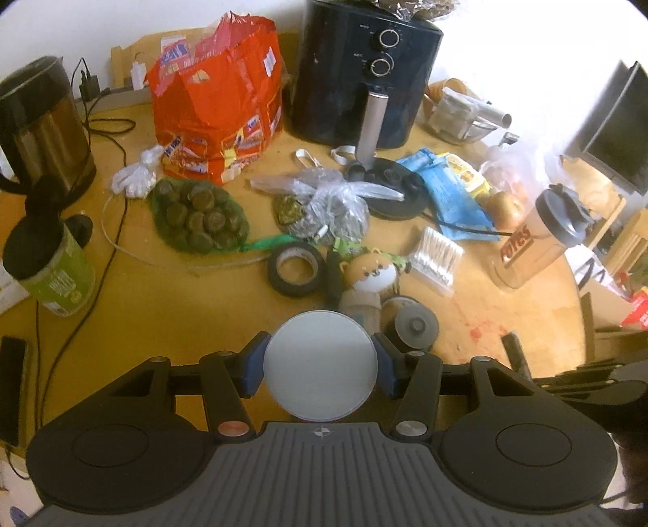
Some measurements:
How wide do my fingers need to spread to hold the black tape roll @ (295, 249)?
a: 0.310 m b: 0.067 m c: 0.144 m d: 0.668 m

b

So how far away from us is the black tape roll @ (295, 249) in this picture?
a: 0.715 m b: 0.369 m c: 1.387 m

b

